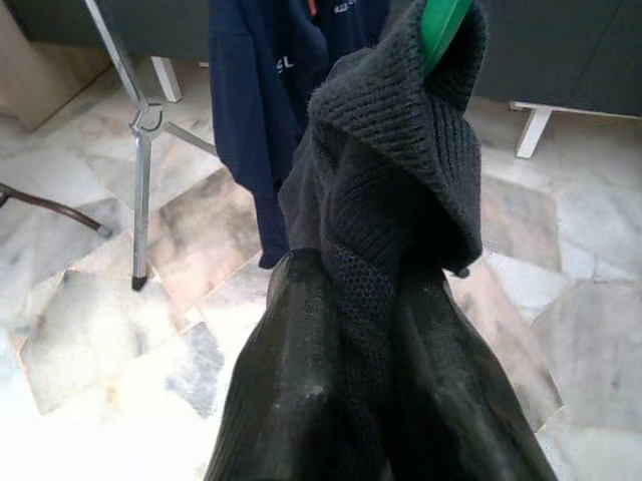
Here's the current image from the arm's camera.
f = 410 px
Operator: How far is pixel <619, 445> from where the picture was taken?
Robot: 70.7 centimeters
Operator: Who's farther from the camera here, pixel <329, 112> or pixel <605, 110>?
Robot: Pixel <605, 110>
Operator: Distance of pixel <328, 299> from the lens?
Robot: 6.7 centimeters
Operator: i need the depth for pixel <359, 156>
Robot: 6.6 centimeters
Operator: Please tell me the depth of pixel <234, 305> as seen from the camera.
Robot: 88.1 centimeters
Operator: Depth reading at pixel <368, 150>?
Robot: 6.4 centimeters
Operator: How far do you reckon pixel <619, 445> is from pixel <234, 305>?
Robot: 76.5 centimeters
